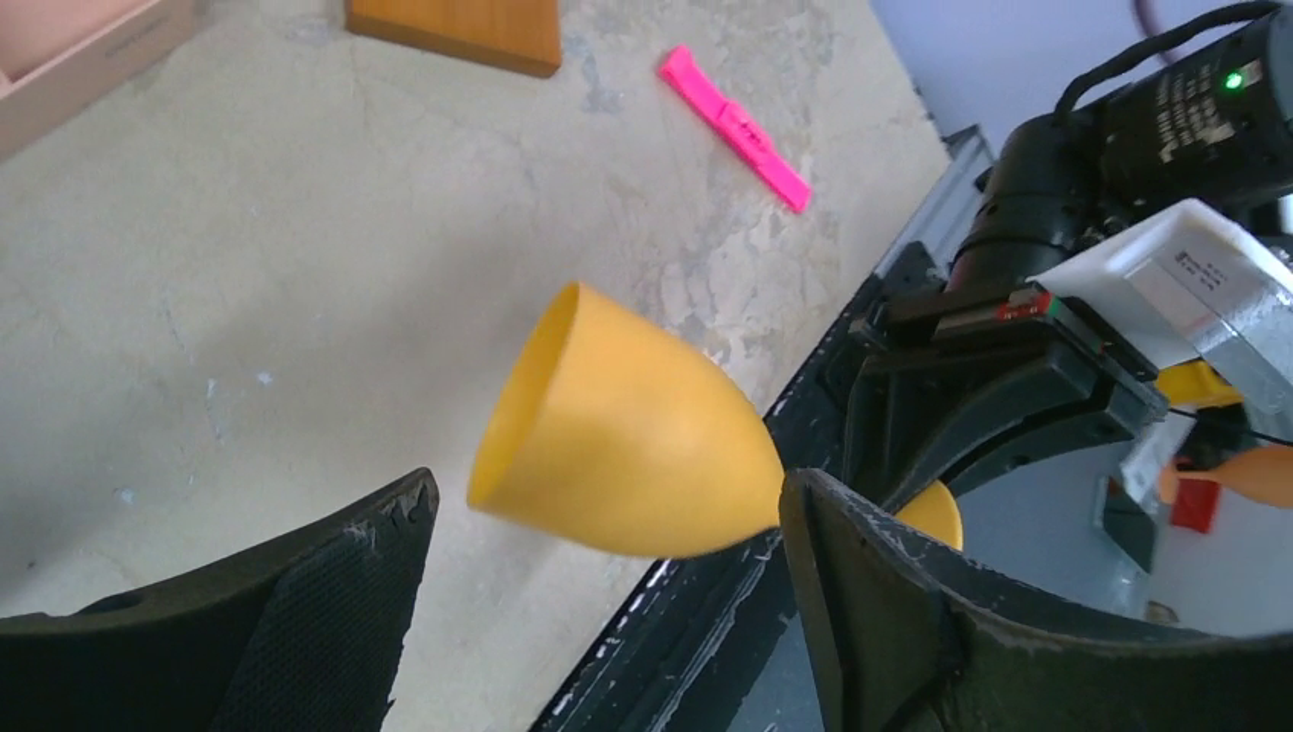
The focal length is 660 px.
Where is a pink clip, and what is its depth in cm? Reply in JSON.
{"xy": [735, 125], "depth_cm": 49.2}
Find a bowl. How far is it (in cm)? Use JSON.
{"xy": [625, 450], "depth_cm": 19.0}
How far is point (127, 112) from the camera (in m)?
0.290
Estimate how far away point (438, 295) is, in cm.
36.1
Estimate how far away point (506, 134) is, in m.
0.396
